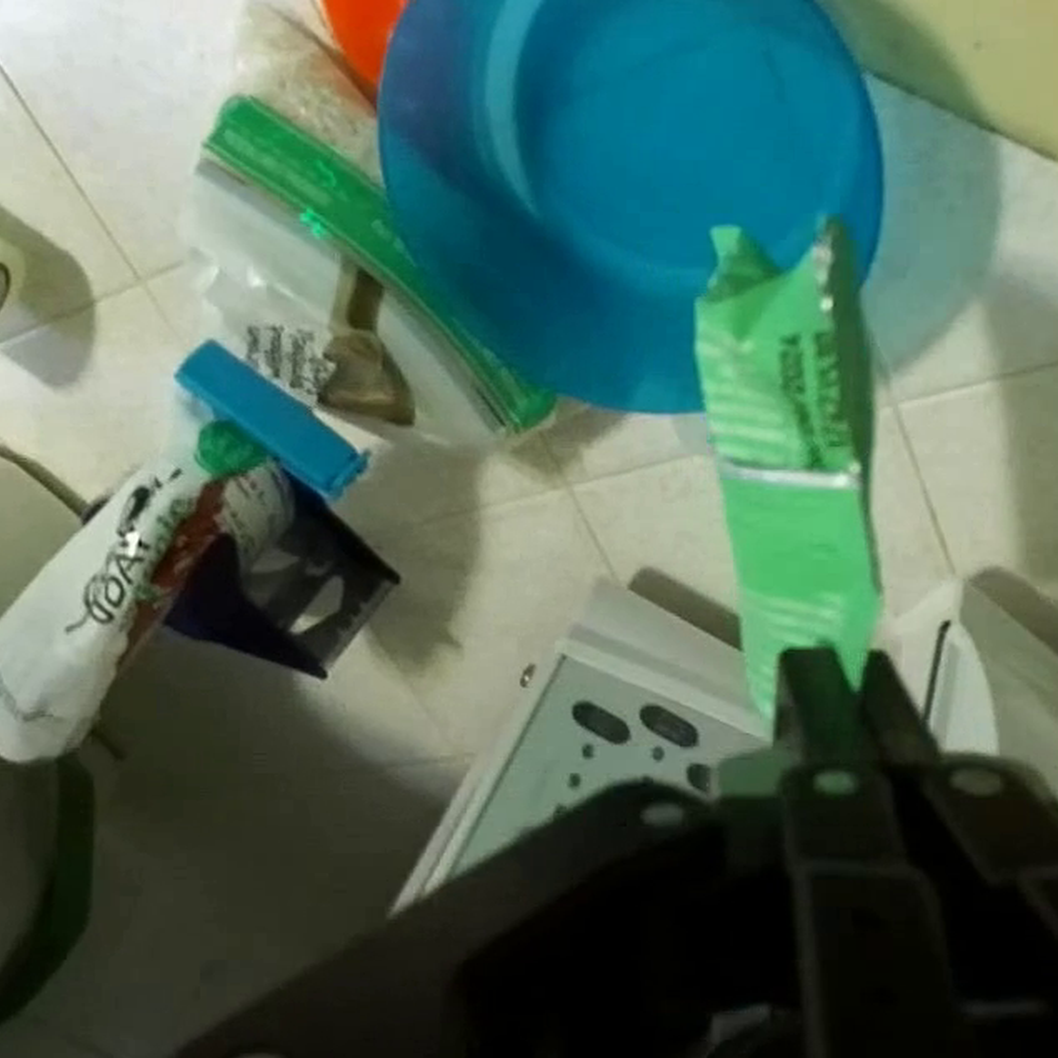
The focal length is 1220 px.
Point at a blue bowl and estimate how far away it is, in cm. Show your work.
Pixel: (603, 127)
Edges: (390, 206), (880, 206)
Span in the image = 880 − 390 = 490 px
Physical span ≈ 12.1 cm
Depth = focal length × physical span / span in the image = 1220 × 12.1 / 490 = 30.1 cm
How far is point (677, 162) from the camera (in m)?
0.318
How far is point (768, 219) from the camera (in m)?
0.320
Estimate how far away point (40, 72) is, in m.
0.361
